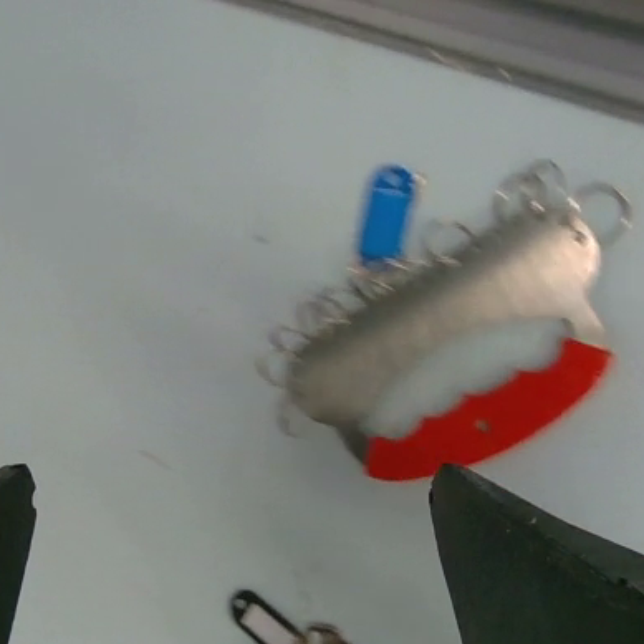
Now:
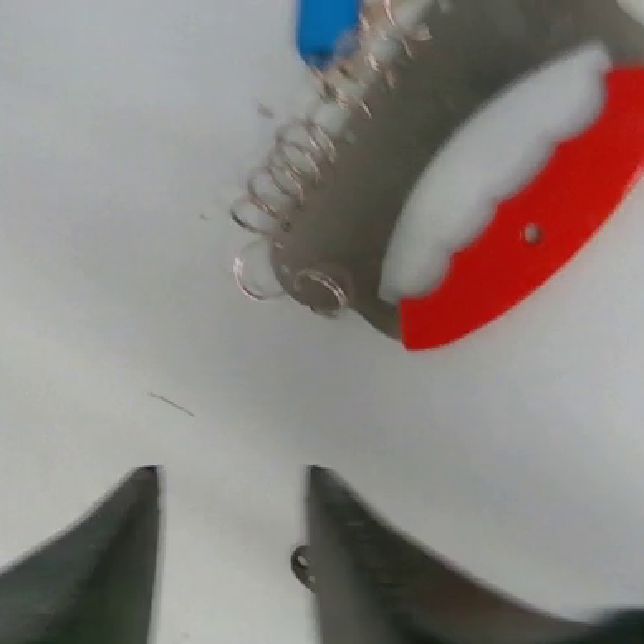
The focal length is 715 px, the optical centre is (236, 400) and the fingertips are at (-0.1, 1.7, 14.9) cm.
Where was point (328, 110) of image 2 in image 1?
[350, 298]
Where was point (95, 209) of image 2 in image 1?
[154, 319]
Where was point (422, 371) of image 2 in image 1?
[381, 492]
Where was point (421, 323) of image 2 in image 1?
[384, 460]
